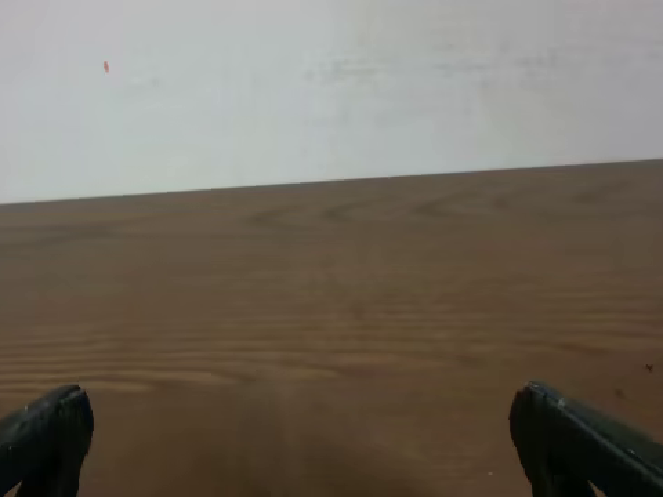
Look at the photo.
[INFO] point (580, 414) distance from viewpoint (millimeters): 79
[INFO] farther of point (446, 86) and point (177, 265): point (446, 86)
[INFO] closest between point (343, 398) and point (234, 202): point (343, 398)
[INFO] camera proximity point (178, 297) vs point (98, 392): point (98, 392)
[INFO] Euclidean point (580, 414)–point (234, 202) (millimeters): 522
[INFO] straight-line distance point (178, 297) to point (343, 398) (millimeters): 183
